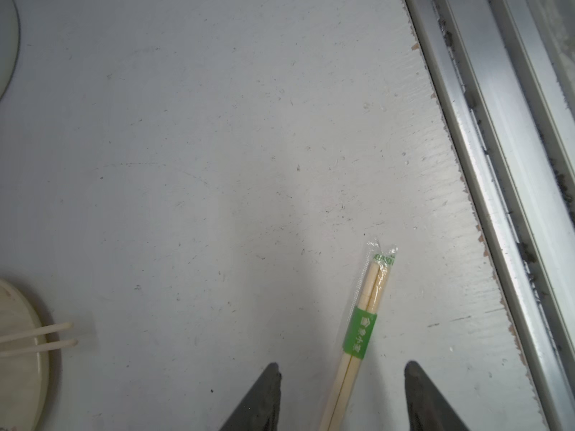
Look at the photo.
> Looking at this photo, would you say pixel <262, 403> is nearer to the camera than pixel <150, 292>? True or false?
True
> Taking depth into account, what's the distance between pixel <308, 381> and pixel <89, 351>?
0.189 m
> Of the two, pixel <89, 351> and pixel <297, 237>, which one is farther back?
Pixel <89, 351>
